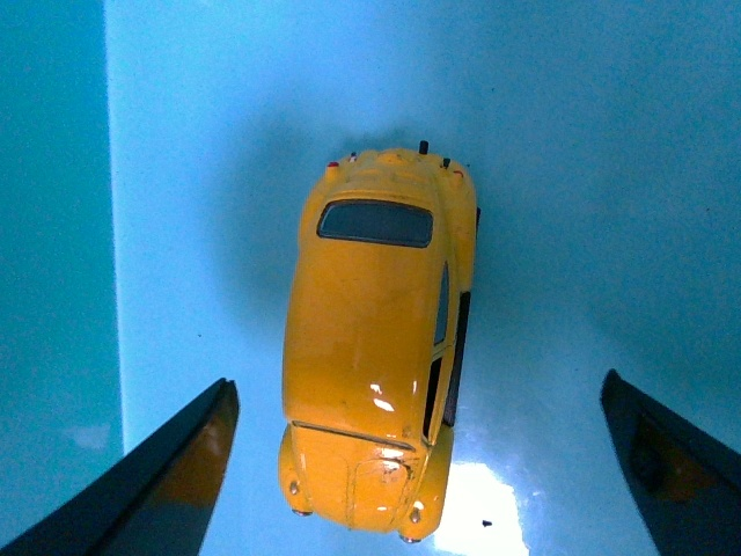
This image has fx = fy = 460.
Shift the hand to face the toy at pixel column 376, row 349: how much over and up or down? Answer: Centering the claw on the toy at pixel column 376, row 349 means moving it 8 mm to the left and 11 mm up.
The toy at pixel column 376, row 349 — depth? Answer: The distance between the lens and the toy at pixel column 376, row 349 is 93 mm.
